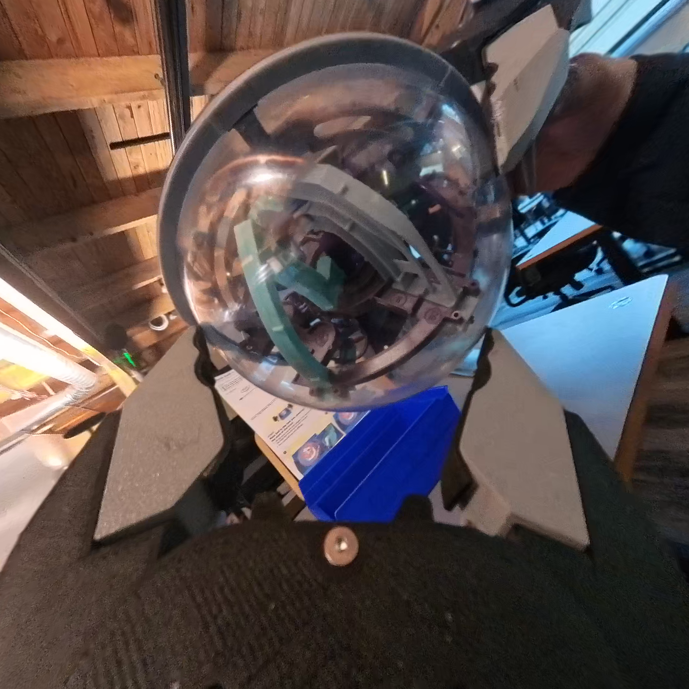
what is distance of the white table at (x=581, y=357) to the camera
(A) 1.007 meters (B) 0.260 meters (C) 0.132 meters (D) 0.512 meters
(D)
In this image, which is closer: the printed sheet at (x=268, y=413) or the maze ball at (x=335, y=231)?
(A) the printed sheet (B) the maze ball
(B)
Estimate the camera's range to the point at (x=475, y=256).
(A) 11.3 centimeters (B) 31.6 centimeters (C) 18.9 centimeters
(A)
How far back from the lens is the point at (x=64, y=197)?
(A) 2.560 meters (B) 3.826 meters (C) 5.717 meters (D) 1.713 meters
(A)
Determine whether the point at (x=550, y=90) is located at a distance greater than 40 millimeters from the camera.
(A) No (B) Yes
(B)
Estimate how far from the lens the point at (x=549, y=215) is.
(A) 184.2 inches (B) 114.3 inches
(B)
